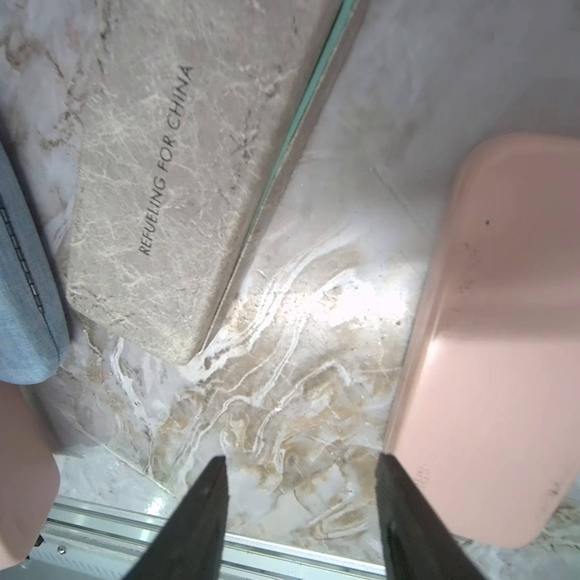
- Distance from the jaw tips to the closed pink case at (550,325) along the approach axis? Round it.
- 3 centimetres
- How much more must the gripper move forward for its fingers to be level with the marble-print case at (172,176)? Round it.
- 6 centimetres
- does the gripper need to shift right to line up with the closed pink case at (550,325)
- yes
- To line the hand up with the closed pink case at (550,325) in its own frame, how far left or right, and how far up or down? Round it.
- right: 8 centimetres, up: 3 centimetres
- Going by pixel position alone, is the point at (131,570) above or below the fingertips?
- below
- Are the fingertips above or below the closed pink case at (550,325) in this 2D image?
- below
